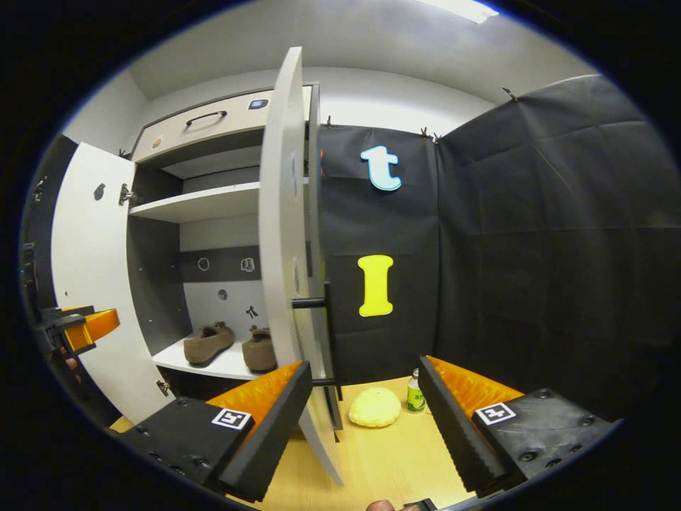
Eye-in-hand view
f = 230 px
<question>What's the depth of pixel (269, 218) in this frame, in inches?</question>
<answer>6.2 in</answer>
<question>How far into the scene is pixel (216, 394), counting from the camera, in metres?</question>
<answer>0.537 m</answer>
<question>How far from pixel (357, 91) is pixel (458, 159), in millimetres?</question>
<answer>892 mm</answer>
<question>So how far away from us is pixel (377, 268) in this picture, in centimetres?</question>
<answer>112.1 cm</answer>
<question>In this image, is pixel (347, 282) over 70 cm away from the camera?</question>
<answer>Yes</answer>
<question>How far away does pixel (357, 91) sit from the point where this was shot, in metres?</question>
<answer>1.174 m</answer>
